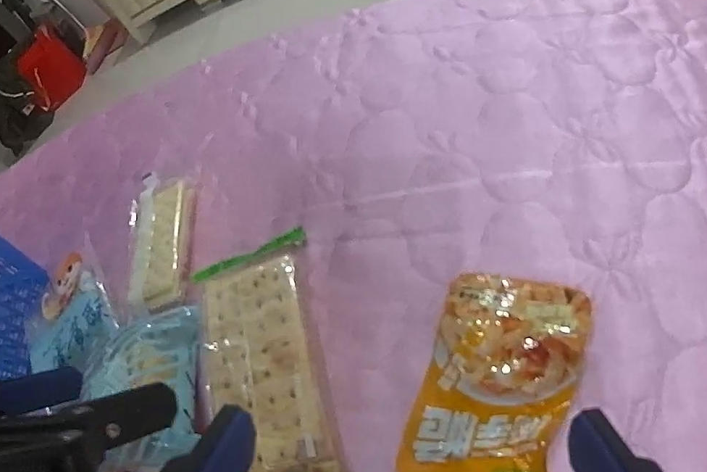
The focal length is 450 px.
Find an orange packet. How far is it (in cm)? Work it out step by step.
Position in the image: (494, 399)
Edge pixels: (428, 368), (568, 409)
Size in pixels = √((568 − 428)² + (409 − 368)²) = 146 px
True size ≈ 5.2 cm
Distance from the camera = focal length × true size ÷ size in pixels = 450 × 5.2 ÷ 146 = 16.0 cm
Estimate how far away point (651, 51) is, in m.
0.187
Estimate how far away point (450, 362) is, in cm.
15.8
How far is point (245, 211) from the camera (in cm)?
21.4
